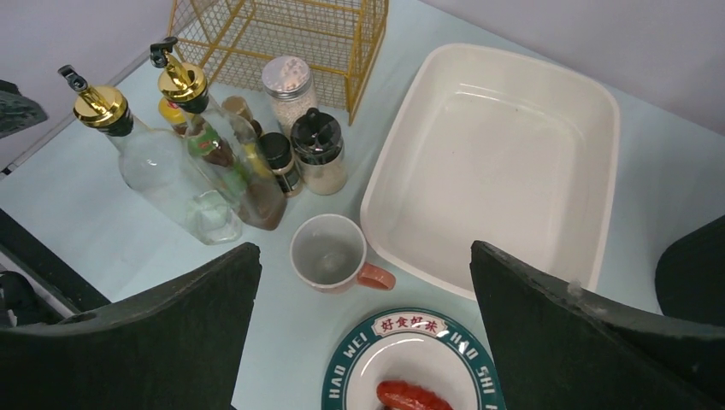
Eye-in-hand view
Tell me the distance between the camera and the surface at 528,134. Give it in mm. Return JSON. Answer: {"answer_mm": 560}
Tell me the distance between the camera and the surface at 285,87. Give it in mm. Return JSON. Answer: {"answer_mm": 421}
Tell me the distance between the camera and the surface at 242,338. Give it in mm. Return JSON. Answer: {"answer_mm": 129}
